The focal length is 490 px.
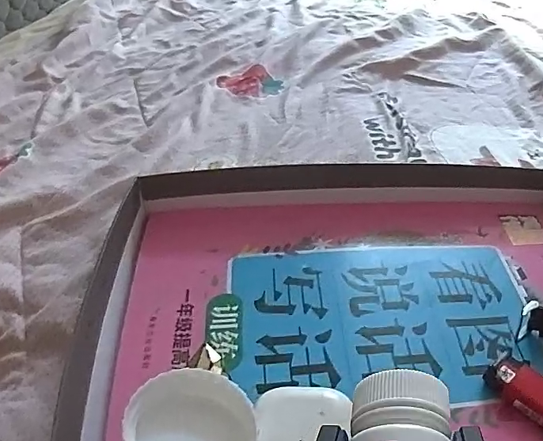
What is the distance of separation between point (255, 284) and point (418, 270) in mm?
95

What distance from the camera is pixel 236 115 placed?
457mm

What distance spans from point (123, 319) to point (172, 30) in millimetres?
506

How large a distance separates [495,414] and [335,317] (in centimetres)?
9.6

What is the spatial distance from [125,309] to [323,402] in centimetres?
13.2

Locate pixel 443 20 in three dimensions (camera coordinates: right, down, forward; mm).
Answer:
(246, -325, 692)

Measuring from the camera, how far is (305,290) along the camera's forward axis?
0.267 metres

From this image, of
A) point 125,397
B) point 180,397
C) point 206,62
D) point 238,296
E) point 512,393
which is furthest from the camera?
point 206,62

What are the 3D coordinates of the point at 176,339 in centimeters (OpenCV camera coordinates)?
(-5.0, 5.8, 24.5)

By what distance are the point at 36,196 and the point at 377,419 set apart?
1.079ft

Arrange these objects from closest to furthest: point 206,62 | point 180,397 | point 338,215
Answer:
point 180,397, point 338,215, point 206,62

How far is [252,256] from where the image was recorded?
293mm

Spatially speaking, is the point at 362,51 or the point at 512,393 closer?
the point at 512,393

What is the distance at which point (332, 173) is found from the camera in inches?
12.69

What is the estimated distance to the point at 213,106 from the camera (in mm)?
466

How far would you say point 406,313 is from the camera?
249mm

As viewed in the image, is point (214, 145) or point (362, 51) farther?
point (362, 51)

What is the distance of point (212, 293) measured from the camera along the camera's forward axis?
270 millimetres

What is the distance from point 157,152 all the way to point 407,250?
22.1 centimetres

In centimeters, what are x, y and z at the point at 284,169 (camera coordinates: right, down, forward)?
(0.8, -3.3, 32.0)

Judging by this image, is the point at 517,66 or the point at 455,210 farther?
the point at 517,66

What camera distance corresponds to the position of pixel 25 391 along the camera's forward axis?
0.225 metres

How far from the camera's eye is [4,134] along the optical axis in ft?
1.478
